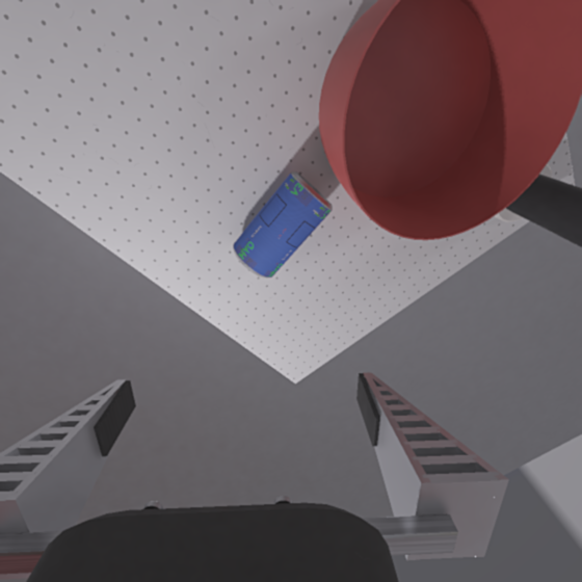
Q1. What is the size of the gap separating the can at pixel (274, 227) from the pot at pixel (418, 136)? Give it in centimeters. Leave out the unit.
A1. 2.3

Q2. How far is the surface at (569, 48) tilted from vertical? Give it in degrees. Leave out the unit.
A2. 2

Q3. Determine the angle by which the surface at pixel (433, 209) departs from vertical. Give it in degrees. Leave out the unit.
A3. 6

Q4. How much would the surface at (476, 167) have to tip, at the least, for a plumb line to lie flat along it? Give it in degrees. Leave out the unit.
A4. 8

